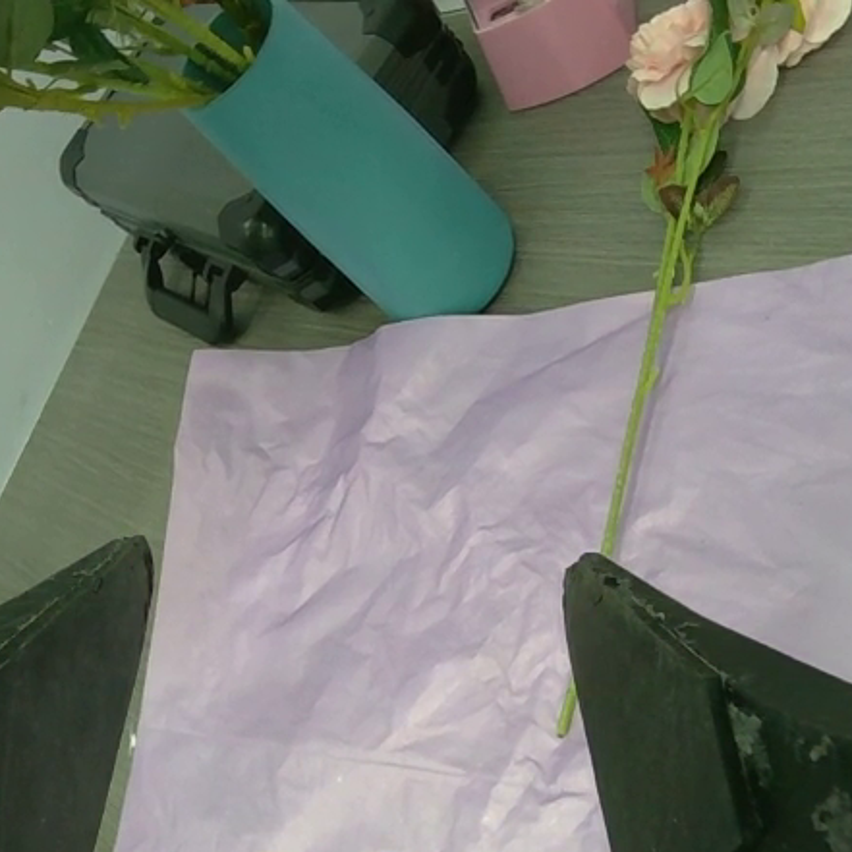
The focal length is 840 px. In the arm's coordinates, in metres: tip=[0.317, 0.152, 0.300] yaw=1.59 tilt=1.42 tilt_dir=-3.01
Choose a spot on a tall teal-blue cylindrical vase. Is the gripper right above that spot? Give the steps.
Tall teal-blue cylindrical vase: at (327, 145)
Spot straight below the gripper: (739, 772)
Gap right in the image ≈ -0.105 m
Gap up in the image ≈ 0.292 m
Image right, in the arm's axes = (cos(yaw), sin(yaw)) = (cos(1.59), sin(1.59)) = (-0.019, 1.000)
Image up, in the arm's axes = (-sin(yaw), cos(yaw)) = (-1.000, -0.019)
Move = gap right × image right + gap up × image up = -0.105 × (-0.019, 1.000) + 0.292 × (-1.000, -0.019) = (-0.290, -0.111) m
Goal = tip + move = (0.317, 0.152) + (-0.290, -0.111) = (0.027, 0.041) m
Length of the move = √((-0.290)² + (-0.111)²) = 0.311 m
Lined up (within 0.02 m)? 0.311 ≥ 0.02, so no
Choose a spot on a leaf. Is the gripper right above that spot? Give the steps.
Leaf: at (715, 68)
Spot straight below the gripper: (739, 772)
Gap right in the image ≈ 0.070 m, ignoring height (the point only appears left of the landing spot because of the viewpoint)
Gap up in the image ≈ 0.350 m
Image right, in the arm's axes = (cos(yaw), sin(yaw)) = (cos(1.59), sin(1.59)) = (-0.019, 1.000)
Image up, in the arm's axes = (-sin(yaw), cos(yaw)) = (-1.000, -0.019)
Move = gap right × image right + gap up × image up = 0.070 × (-0.019, 1.000) + 0.350 × (-1.000, -0.019) = (-0.351, 0.063) m
Goal = tip + move = (0.317, 0.152) + (-0.351, 0.063) = (-0.034, 0.215) m
Length of the move = √((-0.351)² + 0.063²) = 0.357 m
Lined up (within 0.02 m)? 0.357 ≥ 0.02, so no
